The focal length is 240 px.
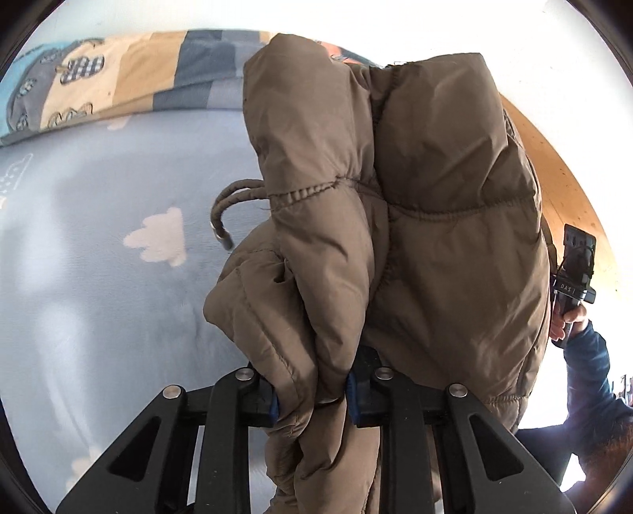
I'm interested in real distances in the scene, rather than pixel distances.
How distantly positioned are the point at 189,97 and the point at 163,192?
0.664ft

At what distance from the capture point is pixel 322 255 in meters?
0.074

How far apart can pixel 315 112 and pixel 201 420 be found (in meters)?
0.107

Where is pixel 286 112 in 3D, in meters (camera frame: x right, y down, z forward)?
(-0.009, -0.048, 0.065)

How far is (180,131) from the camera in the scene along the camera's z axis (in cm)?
32.9

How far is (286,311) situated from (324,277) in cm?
1.8

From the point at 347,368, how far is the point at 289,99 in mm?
93

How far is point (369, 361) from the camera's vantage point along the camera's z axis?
0.085m

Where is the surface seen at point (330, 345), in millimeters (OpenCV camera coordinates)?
(5, 27, 78)

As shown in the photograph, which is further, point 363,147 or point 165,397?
point 363,147

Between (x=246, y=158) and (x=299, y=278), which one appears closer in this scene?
(x=299, y=278)

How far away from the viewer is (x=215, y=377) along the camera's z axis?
0.200 meters

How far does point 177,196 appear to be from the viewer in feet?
0.901

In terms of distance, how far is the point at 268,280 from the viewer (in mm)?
84

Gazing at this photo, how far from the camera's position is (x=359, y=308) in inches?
3.21

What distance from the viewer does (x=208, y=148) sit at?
13.18 inches

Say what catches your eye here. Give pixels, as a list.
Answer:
- brown quilted puffer jacket (415, 206)
- light blue blanket (99, 257)
- brown drawstring (234, 198)
- patchwork quilt (119, 87)

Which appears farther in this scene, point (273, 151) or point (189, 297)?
point (189, 297)
